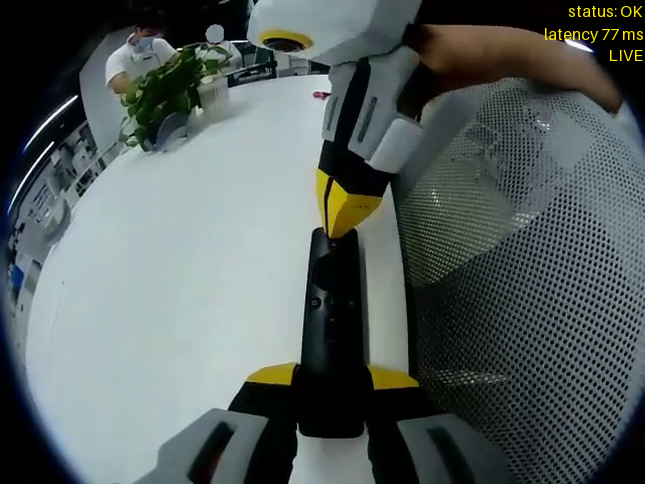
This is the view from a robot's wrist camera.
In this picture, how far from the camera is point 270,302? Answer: About 15.0 centimeters
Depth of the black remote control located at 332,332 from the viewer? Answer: About 12.8 centimeters
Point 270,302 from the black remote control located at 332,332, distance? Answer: About 5.2 centimeters
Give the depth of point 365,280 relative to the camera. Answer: About 16.1 centimeters
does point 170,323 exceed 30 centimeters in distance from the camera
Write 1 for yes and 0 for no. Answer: 0
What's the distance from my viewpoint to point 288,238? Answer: About 18.5 centimeters
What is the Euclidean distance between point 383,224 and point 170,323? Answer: About 21.2 centimeters
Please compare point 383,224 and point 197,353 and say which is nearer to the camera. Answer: Point 197,353
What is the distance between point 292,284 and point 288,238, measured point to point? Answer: About 4.6 centimeters
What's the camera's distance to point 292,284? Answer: About 15.9 centimeters
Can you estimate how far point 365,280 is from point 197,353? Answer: About 14.2 centimeters
